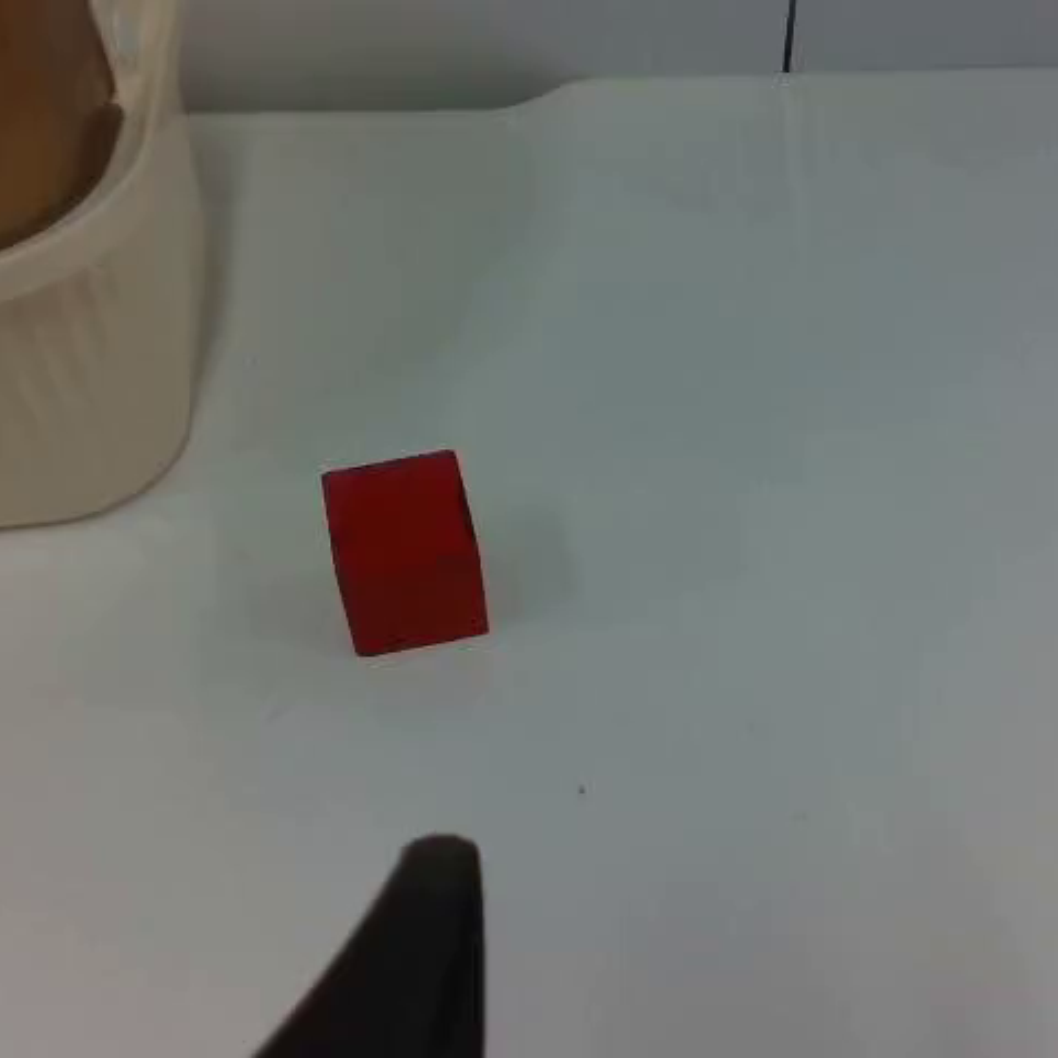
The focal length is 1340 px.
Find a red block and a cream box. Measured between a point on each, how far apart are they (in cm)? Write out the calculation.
Red block: at (404, 552), depth ≈ 44.9 cm
Cream box: at (27, 375), depth ≈ 47.4 cm
Offset across the image ≈ 14.7 cm
Depth offset = 47.4 - 44.9 = 2.5 cm
Straight-line distance = sqrt(offset across the image^2 + depth offset^2) = sqrt(14.7^2 + 2.5^2) = 14.9 cm
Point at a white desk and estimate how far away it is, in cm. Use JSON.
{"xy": [876, 552], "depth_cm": 50.5}
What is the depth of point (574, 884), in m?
0.419
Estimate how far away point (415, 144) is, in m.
0.704
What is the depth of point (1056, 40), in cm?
71.5
